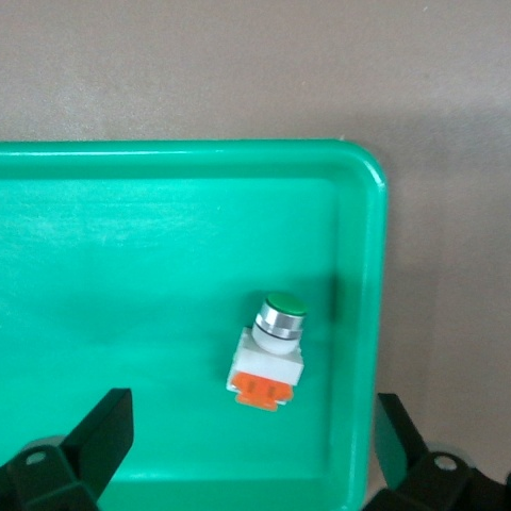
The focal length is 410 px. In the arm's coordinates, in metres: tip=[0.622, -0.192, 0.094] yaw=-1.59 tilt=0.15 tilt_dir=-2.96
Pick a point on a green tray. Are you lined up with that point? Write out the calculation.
Green tray: at (102, 265)
Where the gripper would land: (258, 340)
Gap right in the image ~ -0.092 m
Gap up in the image ~ 0.040 m
Image right, in the arm's axes = (cos(yaw), sin(yaw)) = (cos(-1.59), sin(-1.59)) = (-0.019, -1.000)
Image up, in the arm's axes = (-sin(yaw), cos(yaw)) = (1.000, -0.019)
Move = gap right * image right + gap up * image up = -0.092 * (-0.019, -1.000) + 0.040 * (1.000, -0.019) = (0.042, 0.091) m
New position = tip + move = (0.622, -0.192) + (0.042, 0.091) = (0.664, -0.101) m
Distance to move = sqrt(0.042**2 + 0.091**2) = 0.100 m
Lined up (within 0.02 m)? 0.100 >= 0.02, so no
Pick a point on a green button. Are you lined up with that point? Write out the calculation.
Green button: at (282, 302)
Where the gripper would land: (258, 340)
Gap right in the image ~ 0.015 m
Gap up in the image ~ 0.019 m
Image right, in the arm's axes = (cos(yaw), sin(yaw)) = (cos(-1.59), sin(-1.59)) = (-0.019, -1.000)
Image up, in the arm's axes = (-sin(yaw), cos(yaw)) = (1.000, -0.019)
Move = gap right * image right + gap up * image up = 0.015 * (-0.019, -1.000) + 0.019 * (1.000, -0.019) = (0.019, -0.015) m
New position = tip + move = (0.622, -0.192) + (0.019, -0.015) = (0.641, -0.207) m
Distance to move = sqrt(0.019**2 + (-0.015)**2) = 0.024 m
Lined up (within 0.02 m)? 0.024 >= 0.02, so no
